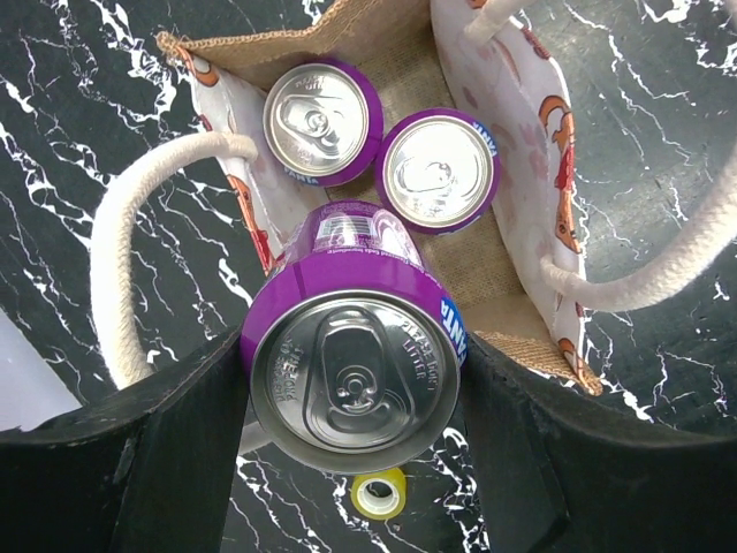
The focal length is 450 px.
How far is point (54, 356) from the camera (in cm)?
41.7
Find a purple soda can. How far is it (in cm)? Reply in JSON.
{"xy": [354, 339], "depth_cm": 11.3}
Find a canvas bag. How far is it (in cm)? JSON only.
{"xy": [525, 316], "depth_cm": 27.6}
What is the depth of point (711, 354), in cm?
33.3
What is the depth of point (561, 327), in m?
0.209
